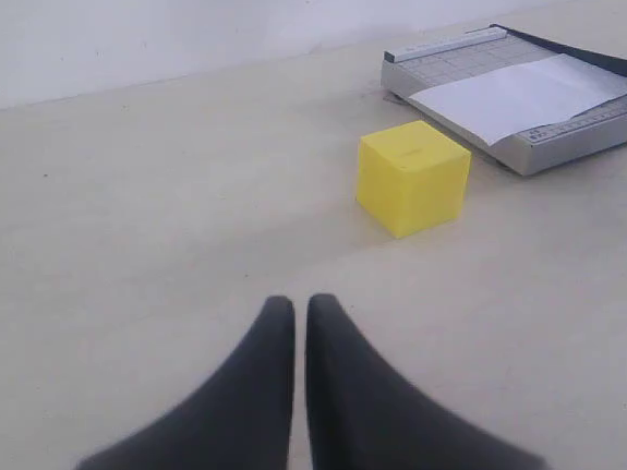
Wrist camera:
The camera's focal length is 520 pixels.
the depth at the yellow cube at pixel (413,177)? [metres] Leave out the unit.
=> 0.371
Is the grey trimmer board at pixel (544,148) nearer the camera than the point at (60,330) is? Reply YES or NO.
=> NO
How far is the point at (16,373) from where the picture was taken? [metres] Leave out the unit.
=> 0.309
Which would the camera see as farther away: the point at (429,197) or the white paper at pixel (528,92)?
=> white paper at pixel (528,92)
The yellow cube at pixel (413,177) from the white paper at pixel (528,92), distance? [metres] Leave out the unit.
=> 0.224
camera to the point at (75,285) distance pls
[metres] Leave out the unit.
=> 0.364
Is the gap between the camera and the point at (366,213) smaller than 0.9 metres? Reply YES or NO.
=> YES
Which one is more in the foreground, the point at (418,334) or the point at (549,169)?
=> point at (418,334)
